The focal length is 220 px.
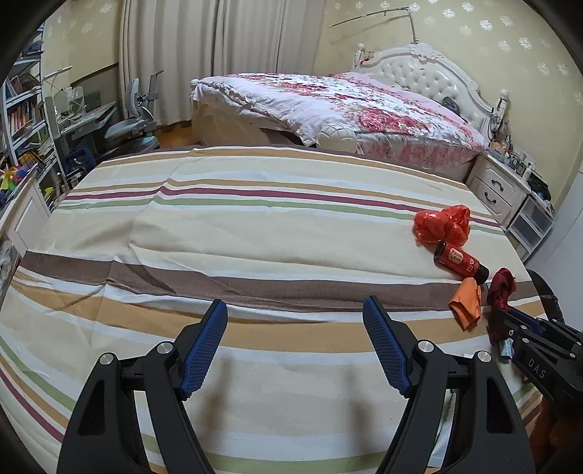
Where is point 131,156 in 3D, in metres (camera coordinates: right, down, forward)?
(-0.312, -0.169, 0.319)

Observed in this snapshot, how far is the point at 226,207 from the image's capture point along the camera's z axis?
0.230 metres

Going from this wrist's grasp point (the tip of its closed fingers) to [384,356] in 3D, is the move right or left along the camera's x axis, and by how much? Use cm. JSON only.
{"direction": "right", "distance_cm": 4.0}

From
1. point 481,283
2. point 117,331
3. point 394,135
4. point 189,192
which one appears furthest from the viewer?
point 394,135

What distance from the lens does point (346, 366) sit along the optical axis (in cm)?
13.2

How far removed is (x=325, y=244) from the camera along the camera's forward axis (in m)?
0.206

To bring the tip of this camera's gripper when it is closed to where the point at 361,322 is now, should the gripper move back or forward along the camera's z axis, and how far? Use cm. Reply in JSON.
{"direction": "forward", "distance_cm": 2.4}

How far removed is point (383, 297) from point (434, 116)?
160.9cm

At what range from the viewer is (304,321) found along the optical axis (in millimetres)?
153

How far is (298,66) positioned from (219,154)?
3.015m

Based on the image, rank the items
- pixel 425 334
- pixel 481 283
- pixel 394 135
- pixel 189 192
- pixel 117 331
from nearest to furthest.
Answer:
1. pixel 117 331
2. pixel 425 334
3. pixel 481 283
4. pixel 189 192
5. pixel 394 135

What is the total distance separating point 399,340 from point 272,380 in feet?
0.280

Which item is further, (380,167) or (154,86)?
(154,86)

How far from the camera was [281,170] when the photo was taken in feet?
0.963

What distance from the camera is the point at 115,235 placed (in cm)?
18.3

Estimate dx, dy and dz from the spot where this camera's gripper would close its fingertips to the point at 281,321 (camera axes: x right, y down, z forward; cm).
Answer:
(-0.9, 1.9, 2.1)

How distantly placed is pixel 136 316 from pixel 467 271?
0.309 meters

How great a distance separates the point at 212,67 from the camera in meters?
1.792

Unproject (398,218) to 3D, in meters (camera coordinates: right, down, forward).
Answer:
(0.124, -0.031, 0.247)

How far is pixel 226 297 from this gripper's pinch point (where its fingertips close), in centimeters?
5.8

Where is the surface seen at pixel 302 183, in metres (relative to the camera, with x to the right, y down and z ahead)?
(0.010, -0.076, 0.274)

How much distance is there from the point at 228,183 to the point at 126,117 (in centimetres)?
250.1

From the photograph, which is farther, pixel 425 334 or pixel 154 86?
pixel 154 86

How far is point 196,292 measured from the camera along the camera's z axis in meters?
0.157

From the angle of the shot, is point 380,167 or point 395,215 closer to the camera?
point 395,215

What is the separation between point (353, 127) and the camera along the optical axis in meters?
0.522

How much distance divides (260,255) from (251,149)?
0.730 ft
